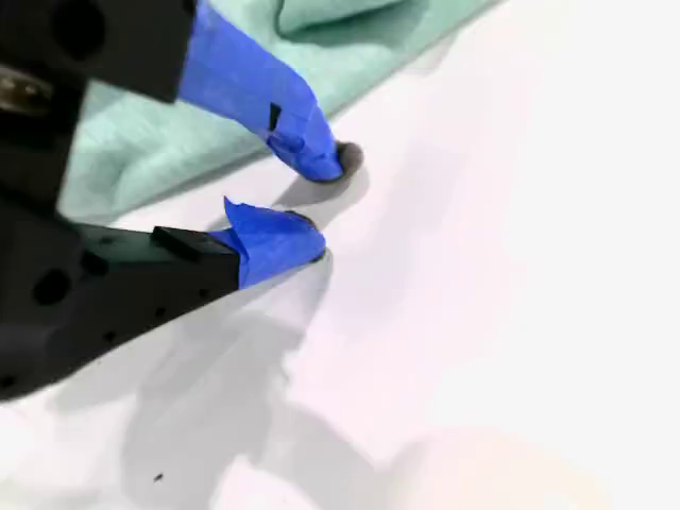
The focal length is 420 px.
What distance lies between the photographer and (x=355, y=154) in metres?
0.137

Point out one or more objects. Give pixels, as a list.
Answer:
- bare desk [510,266]
